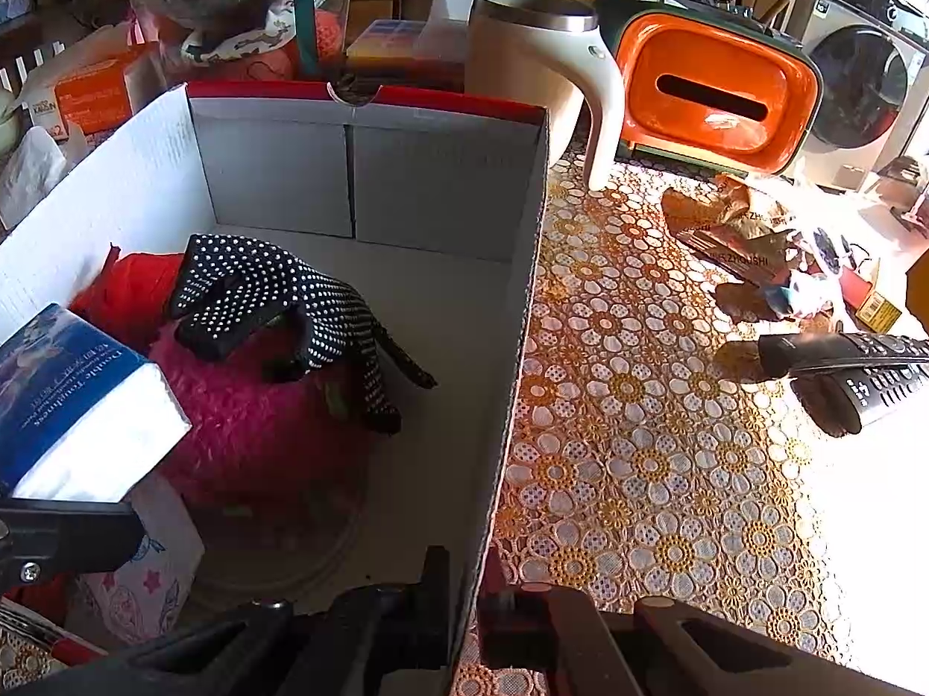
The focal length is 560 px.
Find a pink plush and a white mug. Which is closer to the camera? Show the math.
Pink plush: at (259, 445), depth: about 16.2 cm
White mug: at (537, 49), depth: about 28.5 cm
Comparison: 16.2 < 28.5
Closer to the camera: pink plush
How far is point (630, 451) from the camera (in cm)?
25.3
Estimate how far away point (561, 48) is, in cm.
28.1
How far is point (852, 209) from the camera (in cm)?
153.0
